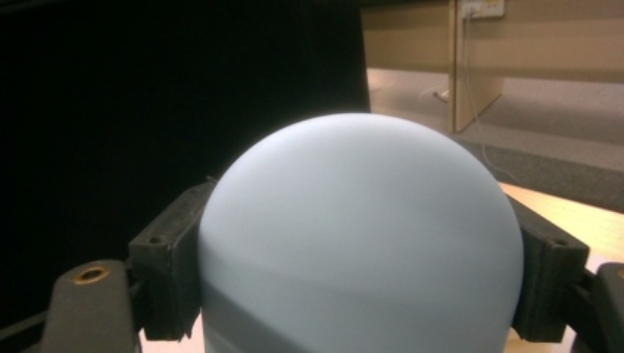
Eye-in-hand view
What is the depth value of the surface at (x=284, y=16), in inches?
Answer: About 51.9 inches
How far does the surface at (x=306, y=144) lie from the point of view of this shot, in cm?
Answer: About 7.3 centimetres
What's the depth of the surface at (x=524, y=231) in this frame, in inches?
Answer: About 2.9 inches
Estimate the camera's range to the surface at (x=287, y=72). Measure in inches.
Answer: About 55.8 inches
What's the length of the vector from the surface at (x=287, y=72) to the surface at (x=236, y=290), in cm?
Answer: About 143.3 centimetres
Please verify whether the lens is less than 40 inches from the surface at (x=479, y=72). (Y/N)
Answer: N
